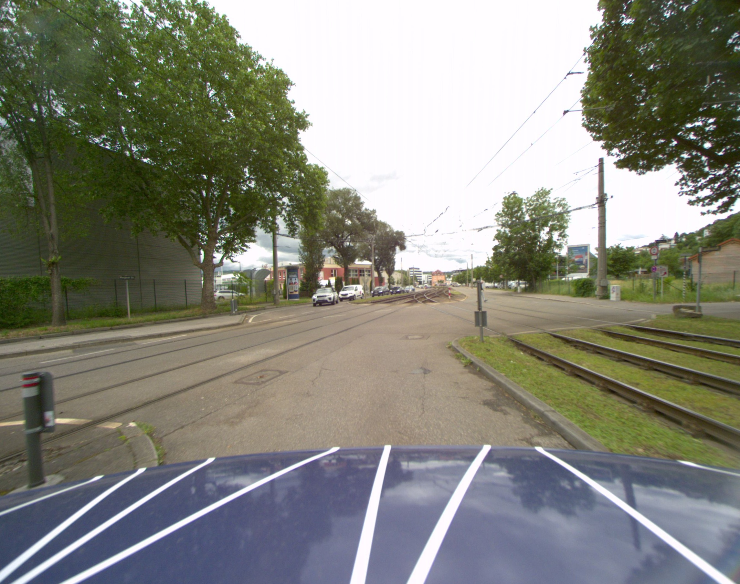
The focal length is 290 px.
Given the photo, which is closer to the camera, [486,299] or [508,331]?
[508,331]

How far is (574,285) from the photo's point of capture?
28.5m

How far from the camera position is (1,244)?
61.1 ft

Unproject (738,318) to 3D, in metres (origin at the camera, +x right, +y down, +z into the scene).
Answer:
(12.50, 0.89, 9.10)

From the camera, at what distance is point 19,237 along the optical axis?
63.5 ft

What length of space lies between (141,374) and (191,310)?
18280mm

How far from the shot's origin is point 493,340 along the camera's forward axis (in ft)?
24.2

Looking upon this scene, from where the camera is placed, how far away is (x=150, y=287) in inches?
1027

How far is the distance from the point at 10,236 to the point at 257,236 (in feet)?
47.3

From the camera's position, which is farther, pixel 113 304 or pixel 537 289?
pixel 537 289

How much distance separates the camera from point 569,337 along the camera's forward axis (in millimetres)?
7543

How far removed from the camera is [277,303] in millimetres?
31554

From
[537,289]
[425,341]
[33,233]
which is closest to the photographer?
[425,341]

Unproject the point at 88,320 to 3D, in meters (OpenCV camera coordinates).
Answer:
(-17.45, 1.81, 19.55)

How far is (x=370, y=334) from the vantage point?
408 inches

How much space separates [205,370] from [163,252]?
25.6 meters

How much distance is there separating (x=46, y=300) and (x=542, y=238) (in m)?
47.2

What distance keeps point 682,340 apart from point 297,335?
11333 millimetres

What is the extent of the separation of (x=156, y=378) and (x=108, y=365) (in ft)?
7.67

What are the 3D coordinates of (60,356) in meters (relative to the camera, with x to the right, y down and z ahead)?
(-8.98, 1.88, 9.17)

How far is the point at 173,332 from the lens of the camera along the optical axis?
12.3 metres

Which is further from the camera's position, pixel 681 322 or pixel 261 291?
pixel 261 291

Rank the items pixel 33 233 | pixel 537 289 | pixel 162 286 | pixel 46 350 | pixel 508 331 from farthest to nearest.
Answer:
pixel 537 289 → pixel 162 286 → pixel 33 233 → pixel 46 350 → pixel 508 331
